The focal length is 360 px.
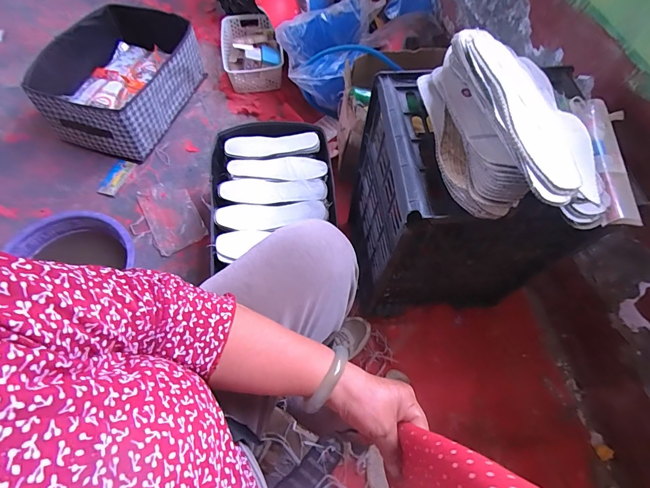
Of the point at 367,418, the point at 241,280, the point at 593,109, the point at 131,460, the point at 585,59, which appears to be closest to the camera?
the point at 131,460

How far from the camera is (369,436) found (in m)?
0.35

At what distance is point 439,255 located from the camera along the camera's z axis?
622 mm

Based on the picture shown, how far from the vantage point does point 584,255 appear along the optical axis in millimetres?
747

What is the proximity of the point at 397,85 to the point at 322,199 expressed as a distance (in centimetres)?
31.3

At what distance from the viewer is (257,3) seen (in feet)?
3.87

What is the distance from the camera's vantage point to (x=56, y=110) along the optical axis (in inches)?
39.60

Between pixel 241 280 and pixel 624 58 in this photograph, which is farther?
pixel 624 58

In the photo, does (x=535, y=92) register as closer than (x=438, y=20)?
Yes

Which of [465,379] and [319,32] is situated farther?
[319,32]

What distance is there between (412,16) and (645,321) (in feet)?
3.17

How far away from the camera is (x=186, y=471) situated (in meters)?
0.24

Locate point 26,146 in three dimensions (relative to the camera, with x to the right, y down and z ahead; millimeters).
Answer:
(-938, -306, 1127)

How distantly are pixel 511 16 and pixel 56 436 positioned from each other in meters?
1.07

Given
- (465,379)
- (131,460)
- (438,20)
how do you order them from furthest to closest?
(438,20) → (465,379) → (131,460)

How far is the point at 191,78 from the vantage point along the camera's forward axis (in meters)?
1.18

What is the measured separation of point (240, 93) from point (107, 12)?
1.651 feet

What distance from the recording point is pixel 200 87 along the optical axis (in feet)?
4.08

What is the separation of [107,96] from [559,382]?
148.7cm

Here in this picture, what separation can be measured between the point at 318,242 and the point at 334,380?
0.506ft

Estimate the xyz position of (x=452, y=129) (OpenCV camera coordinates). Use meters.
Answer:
(0.176, -0.158, 0.496)

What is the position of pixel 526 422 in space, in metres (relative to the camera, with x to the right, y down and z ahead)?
(0.431, 0.383, 0.769)

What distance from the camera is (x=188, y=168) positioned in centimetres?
108.1
